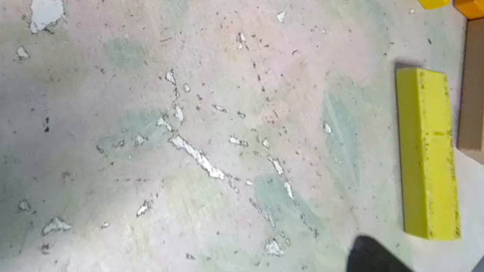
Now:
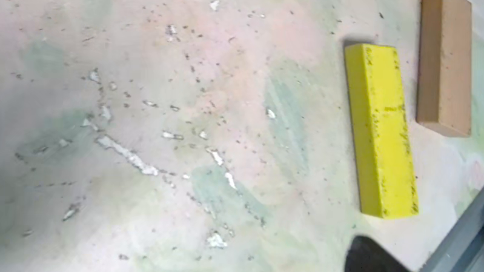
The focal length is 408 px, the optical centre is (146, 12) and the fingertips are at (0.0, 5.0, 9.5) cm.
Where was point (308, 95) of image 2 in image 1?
[361, 113]
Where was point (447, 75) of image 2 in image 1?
out of view
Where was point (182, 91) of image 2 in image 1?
[249, 98]
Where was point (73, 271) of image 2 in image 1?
[144, 266]
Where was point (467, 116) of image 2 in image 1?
out of view
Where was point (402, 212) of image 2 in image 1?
[446, 235]
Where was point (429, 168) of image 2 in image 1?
[467, 195]
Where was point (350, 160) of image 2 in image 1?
[396, 181]
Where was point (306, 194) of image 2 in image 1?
[356, 209]
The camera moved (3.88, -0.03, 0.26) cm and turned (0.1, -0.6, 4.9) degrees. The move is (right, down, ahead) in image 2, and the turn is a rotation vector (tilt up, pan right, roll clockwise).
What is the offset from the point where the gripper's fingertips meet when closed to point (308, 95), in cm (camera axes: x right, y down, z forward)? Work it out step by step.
Match in image 1: (361, 113)
Lens distortion: small
With the camera's turn undone = (361, 113) rotated by (-0.1, 0.6, -4.9) degrees = (375, 95)
Parallax in x = 375 - 308 = 67 px
Pixels from centre = 375 - 146 = 229 px
Depth = (focal length * move right - pixels from centre * move ahead) / parallax = (408 * 3.88 - 229 * 0.26) / 67 = (1583.04 - 59.54) / 67 = 1523.5 / 67 = 22.7 cm
Right of the camera ~ 9.0 cm
Down from the camera ~ 4.3 cm
From the fingertips = (right, down, depth) - fingertips = (9.0, 4.3, 22.7) - (0.0, 5.0, 9.5) = (9.0, -0.7, 13.2) cm
Is that point where the fingertips would close? no
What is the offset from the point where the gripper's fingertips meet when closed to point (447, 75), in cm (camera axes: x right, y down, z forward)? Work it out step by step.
Match in image 1: out of view, so can't triangulate
Estimated depth ~ 25.7 cm
Right of the camera ~ 19.0 cm
Down from the camera ~ 3.7 cm
From the fingertips = (right, down, depth) - fingertips = (19.0, 3.7, 25.7) - (0.0, 5.0, 9.5) = (19.0, -1.3, 16.2) cm
Is that point where the fingertips would close? no
